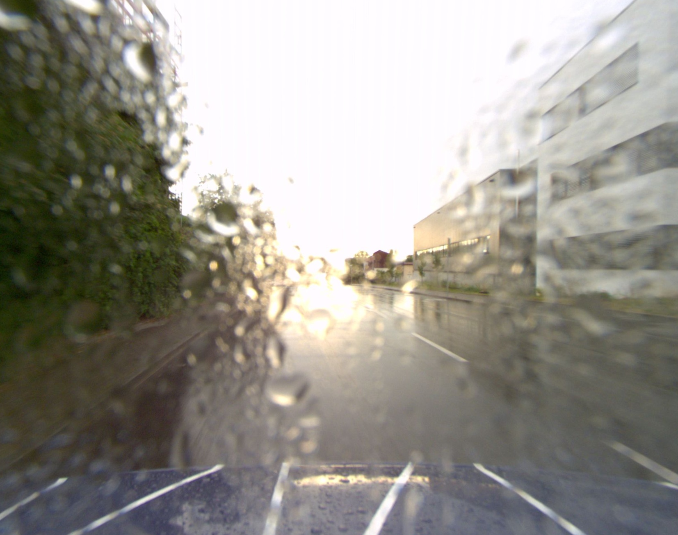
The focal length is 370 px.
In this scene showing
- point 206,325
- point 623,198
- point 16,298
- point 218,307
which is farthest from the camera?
point 623,198

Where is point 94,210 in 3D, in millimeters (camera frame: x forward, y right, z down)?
(4695, -3371, -779)

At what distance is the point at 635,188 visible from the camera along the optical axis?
16.9 metres

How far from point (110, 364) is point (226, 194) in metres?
28.8

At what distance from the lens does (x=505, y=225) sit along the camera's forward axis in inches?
1121

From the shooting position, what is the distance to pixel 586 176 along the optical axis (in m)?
20.4

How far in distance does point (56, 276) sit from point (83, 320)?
1828mm

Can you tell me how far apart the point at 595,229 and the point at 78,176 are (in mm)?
21122

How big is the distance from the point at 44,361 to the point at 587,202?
22.5 meters

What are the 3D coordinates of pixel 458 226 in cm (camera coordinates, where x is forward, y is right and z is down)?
(3935, 1137, -402)

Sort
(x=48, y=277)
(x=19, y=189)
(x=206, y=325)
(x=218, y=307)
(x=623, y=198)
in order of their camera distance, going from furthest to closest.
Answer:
(x=623, y=198), (x=218, y=307), (x=206, y=325), (x=48, y=277), (x=19, y=189)

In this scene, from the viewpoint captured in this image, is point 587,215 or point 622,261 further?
point 587,215

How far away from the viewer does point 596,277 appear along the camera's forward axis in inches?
756

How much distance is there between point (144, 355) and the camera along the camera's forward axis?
21.8 feet

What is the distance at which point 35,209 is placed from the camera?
3.78 m

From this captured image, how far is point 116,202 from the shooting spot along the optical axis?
529 cm

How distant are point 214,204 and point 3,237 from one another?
104ft

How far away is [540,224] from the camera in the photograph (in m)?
24.4

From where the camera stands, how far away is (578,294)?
16.8m

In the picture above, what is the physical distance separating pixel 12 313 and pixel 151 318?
5700 mm

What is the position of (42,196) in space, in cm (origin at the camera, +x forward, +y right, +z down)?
(384, -341, -82)

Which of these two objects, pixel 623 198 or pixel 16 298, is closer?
pixel 16 298

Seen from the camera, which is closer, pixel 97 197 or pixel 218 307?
pixel 97 197
